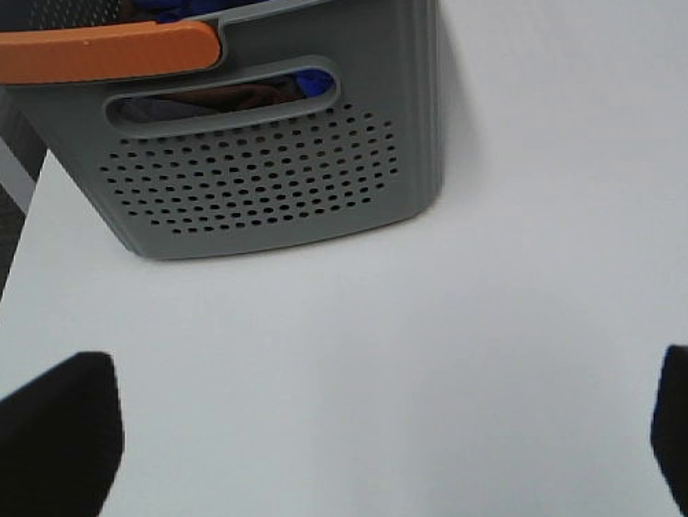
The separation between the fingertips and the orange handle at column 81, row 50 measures 261 millimeters.
